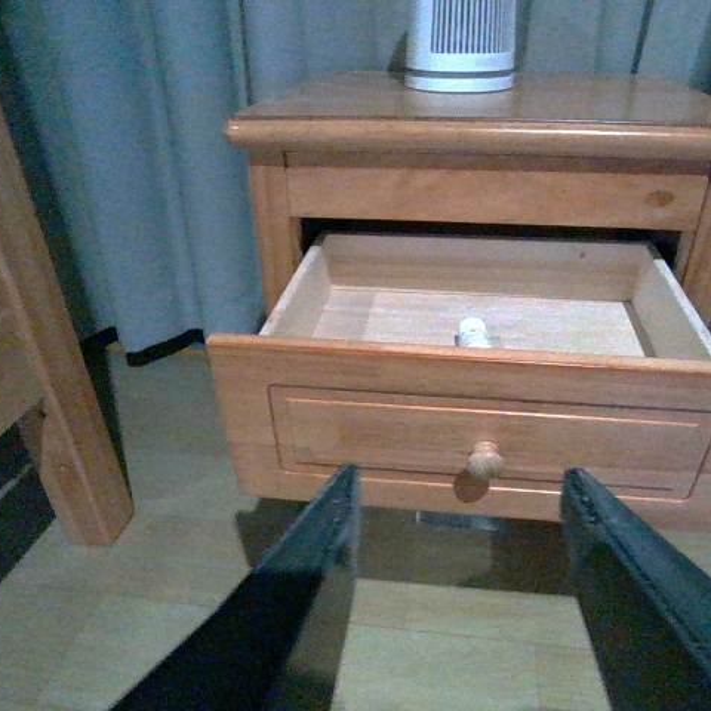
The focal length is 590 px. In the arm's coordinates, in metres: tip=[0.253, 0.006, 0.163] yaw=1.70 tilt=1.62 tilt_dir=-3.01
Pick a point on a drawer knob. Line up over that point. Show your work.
Drawer knob: at (482, 461)
Going straight down, the gripper lands: below the picture
Error right in the picture ~ 0.045 m
Error up in the picture ~ 0.219 m
Picture right, in the arm's axes = (cos(yaw), sin(yaw)) = (cos(1.70), sin(1.70)) = (-0.129, 0.992)
Picture up, in the arm's axes = (-sin(yaw), cos(yaw)) = (-0.992, -0.129)
Move = error right * picture right + error up * picture up = 0.045 * (-0.129, 0.992) + 0.219 * (-0.992, -0.129) = (-0.223, 0.016) m
New position = tip + move = (0.253, 0.006) + (-0.223, 0.016) = (0.030, 0.022) m
Length of the move = sqrt((-0.223)**2 + 0.016**2) = 0.224 m
Lined up before the move (within 0.02 m)? 0.224 >= 0.02, so no
